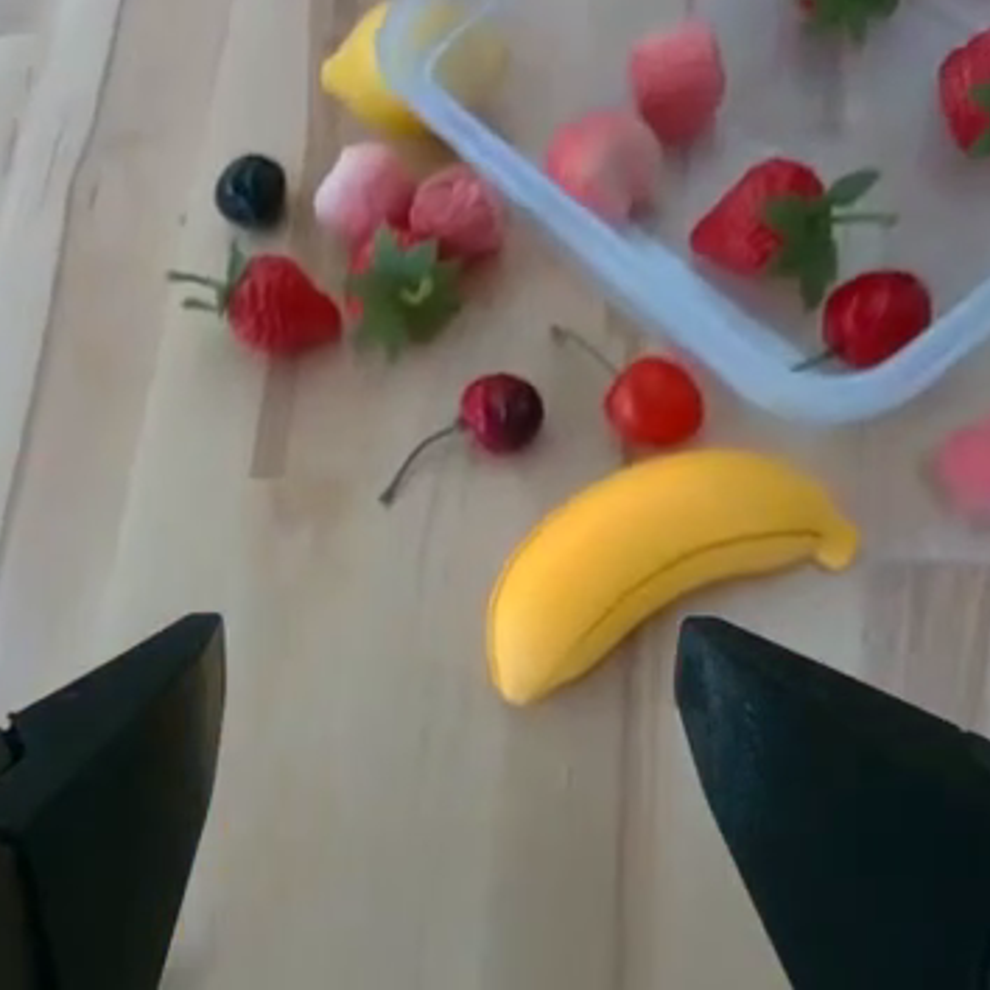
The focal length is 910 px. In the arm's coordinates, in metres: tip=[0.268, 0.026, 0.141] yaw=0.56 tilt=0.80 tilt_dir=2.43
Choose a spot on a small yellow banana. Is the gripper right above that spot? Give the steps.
Small yellow banana: at (658, 555)
Spot straight below the gripper: (571, 775)
Error right in the picture ≈ 0.028 m
Error up in the picture ≈ 0.046 m
Picture right, in the arm's axes = (cos(yaw), sin(yaw)) = (cos(0.56), sin(0.56)) = (0.847, 0.531)
Picture up, in the arm's axes = (-sin(yaw), cos(yaw)) = (-0.531, 0.847)
Move = error right × picture right + error up × picture up = 0.028 × (0.847, 0.531) + 0.046 × (-0.531, 0.847) = (-0.001, 0.054) m
New position = tip + move = (0.268, 0.026) + (-0.001, 0.054) = (0.267, 0.080) m
Distance to move = √((-0.001)² + 0.054²) = 0.054 m
Lined up (within 0.02 m)? 0.054 ≥ 0.02, so no
